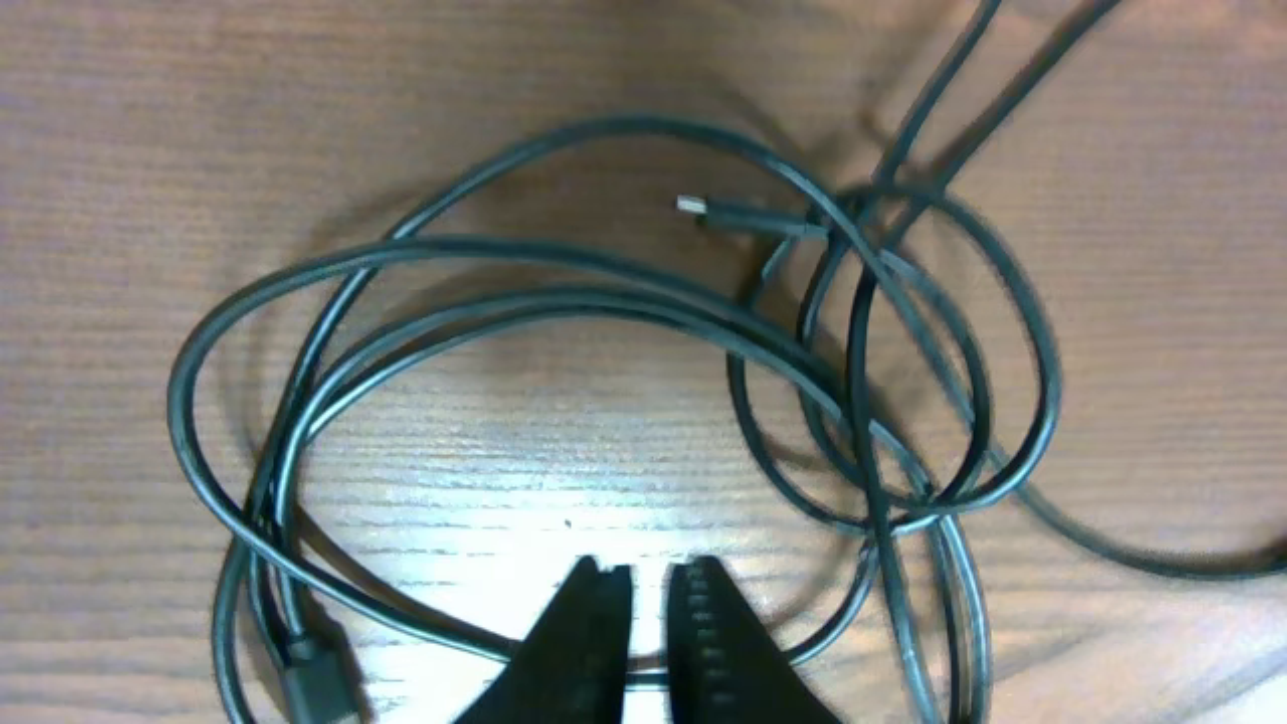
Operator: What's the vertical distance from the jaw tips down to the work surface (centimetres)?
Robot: approx. 8.2 centimeters
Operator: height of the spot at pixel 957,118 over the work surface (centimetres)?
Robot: approx. 0.0 centimeters
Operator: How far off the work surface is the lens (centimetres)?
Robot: approx. 17.4 centimeters
